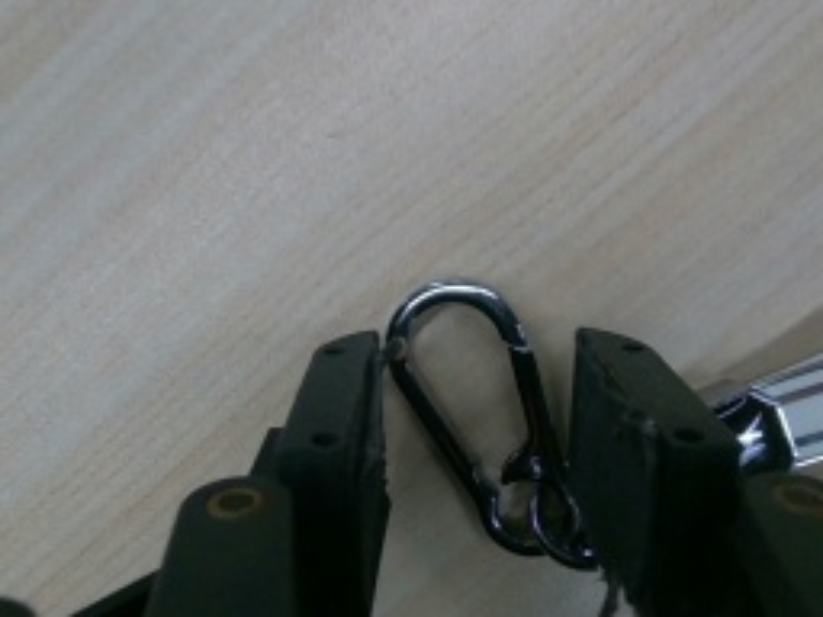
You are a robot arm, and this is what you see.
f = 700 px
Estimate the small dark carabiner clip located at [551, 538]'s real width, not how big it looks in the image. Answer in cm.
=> about 1.9 centimetres
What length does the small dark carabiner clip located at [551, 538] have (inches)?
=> about 1.9 inches
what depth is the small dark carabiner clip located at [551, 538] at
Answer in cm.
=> about 11.6 centimetres
